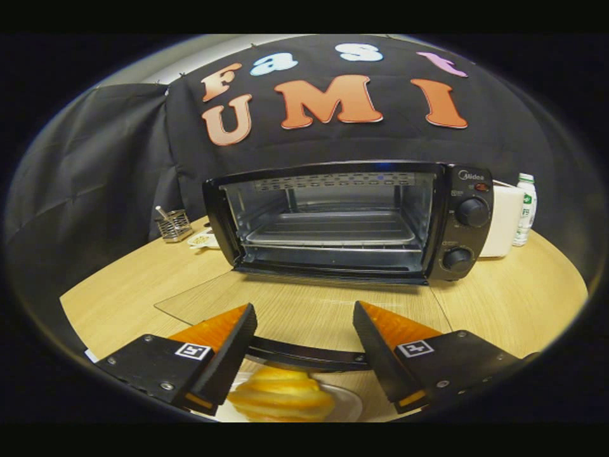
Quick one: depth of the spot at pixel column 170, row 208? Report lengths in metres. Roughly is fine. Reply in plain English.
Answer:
In camera coordinates, the spot at pixel column 170, row 208 has a depth of 1.16 metres.
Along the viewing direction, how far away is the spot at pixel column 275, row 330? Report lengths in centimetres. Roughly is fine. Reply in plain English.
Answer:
The spot at pixel column 275, row 330 lies at roughly 20 centimetres from the camera.
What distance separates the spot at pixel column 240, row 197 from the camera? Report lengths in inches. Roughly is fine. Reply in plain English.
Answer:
The range from the camera to the spot at pixel column 240, row 197 is 12 inches.
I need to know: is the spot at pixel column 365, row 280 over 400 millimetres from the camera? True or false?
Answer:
false
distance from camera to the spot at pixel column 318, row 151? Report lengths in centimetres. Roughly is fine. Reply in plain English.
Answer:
In this image, the depth of the spot at pixel column 318, row 151 is roughly 83 centimetres.
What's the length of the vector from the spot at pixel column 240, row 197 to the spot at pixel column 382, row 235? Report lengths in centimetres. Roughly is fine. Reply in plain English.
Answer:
Measured in 3D, the distance from the spot at pixel column 240, row 197 to the spot at pixel column 382, row 235 is 21 centimetres.
